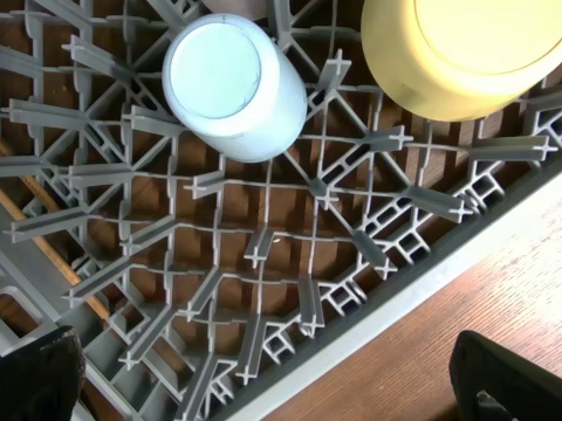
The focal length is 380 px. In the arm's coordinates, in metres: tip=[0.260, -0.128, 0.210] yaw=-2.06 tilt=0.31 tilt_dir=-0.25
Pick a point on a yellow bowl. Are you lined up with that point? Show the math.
Yellow bowl: pixel (458, 53)
Spot straight below the gripper: (283, 219)
Offset right in the image ~ 0.092 m
Offset up in the image ~ 0.104 m
Image right, in the arm's axes = (cos(yaw), sin(yaw)) = (cos(-2.06), sin(-2.06)) = (-0.470, -0.883)
Image up, in the arm's axes = (-sin(yaw), cos(yaw)) = (0.883, -0.470)
Move = offset right * image right + offset up * image up = 0.092 * (-0.470, -0.883) + 0.104 * (0.883, -0.470) = (0.049, -0.130) m
New position = tip + move = (0.260, -0.128) + (0.049, -0.130) = (0.309, -0.258) m
Distance to move = sqrt(0.049**2 + (-0.130)**2) = 0.139 m
Lined up (within 0.02 m)? 0.139 >= 0.02, so no
